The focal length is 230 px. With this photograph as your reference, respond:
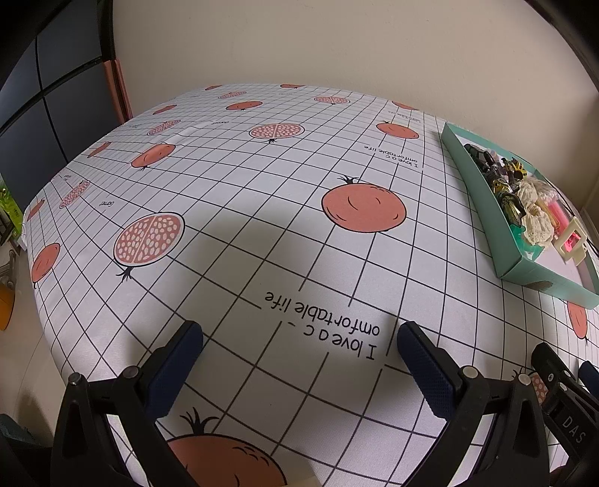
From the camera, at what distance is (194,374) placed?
96 mm

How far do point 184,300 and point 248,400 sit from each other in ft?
0.223

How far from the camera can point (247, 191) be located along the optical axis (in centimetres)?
18.4

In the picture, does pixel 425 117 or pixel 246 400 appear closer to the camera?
pixel 246 400

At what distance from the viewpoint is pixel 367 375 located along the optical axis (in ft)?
0.318

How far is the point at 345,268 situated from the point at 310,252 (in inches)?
0.95

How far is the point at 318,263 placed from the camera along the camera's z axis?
5.47 inches

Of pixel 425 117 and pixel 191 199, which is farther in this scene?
pixel 425 117

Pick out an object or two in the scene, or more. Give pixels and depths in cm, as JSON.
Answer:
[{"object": "pomegranate-print tablecloth", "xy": [240, 180], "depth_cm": 19.6}]

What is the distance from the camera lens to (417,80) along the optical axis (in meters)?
0.378

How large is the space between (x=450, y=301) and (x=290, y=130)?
10.45 inches

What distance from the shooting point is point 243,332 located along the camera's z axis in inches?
4.39

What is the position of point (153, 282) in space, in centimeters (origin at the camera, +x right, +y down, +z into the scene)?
(-9.5, 1.7, 12.9)

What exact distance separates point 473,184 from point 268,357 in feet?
0.828

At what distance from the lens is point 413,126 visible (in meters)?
0.309

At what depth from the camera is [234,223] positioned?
0.526ft

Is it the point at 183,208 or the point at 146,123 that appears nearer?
the point at 183,208

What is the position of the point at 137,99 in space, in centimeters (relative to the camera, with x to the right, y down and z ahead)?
(-97.0, -95.4, 88.0)
